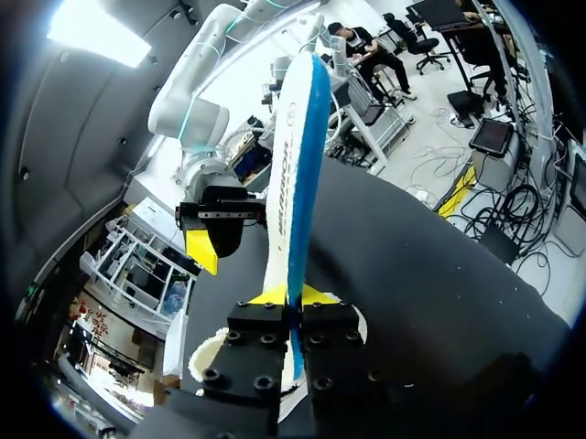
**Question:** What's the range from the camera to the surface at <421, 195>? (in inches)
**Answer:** 41.6

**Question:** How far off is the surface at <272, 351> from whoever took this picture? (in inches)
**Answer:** 2.4

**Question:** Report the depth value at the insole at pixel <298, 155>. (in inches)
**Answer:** 2.7

